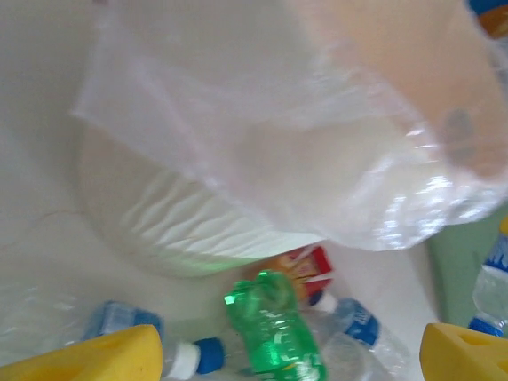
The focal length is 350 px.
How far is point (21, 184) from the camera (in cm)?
30.5
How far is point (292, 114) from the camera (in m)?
0.121
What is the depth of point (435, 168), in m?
0.136
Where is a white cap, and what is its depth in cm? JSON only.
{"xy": [188, 353], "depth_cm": 30.1}
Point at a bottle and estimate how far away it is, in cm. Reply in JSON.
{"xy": [285, 359], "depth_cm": 28.6}
